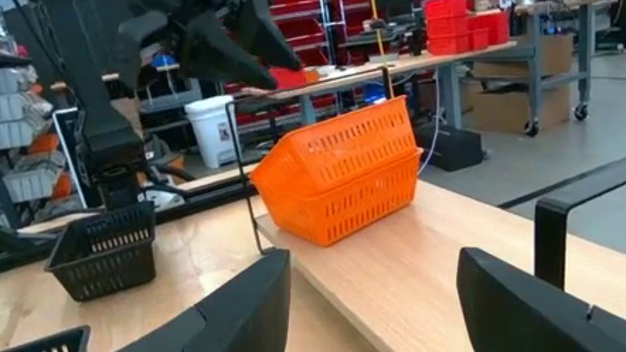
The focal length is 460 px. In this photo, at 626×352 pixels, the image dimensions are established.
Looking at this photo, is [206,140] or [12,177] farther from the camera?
[206,140]

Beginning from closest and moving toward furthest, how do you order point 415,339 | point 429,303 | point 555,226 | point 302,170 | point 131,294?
point 555,226
point 415,339
point 429,303
point 302,170
point 131,294

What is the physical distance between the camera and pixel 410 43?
10.381ft

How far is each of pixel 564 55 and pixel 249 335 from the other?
12.714 feet

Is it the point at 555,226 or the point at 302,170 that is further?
the point at 302,170

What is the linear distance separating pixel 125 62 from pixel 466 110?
3.787 meters

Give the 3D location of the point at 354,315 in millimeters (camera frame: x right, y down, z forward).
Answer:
(31, 103, 334)

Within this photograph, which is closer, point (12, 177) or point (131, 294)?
point (131, 294)

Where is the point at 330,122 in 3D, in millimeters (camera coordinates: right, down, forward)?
(17, -50, 434)

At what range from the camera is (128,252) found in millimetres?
497

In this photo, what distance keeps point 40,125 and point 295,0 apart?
2376 millimetres

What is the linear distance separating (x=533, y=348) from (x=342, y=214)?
36.6cm

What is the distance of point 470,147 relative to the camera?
10.000 ft

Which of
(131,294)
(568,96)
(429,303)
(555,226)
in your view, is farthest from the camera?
(568,96)

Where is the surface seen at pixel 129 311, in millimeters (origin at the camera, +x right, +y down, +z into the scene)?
(-185, 138, 467)

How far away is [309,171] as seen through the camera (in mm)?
415

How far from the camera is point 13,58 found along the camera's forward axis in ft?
8.313

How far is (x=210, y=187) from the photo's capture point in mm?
748

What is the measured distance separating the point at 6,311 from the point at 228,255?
0.245 metres

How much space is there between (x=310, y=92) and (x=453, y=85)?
1.325 meters

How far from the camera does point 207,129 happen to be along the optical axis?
366.5cm

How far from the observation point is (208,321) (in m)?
0.069

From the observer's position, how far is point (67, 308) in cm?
49.2
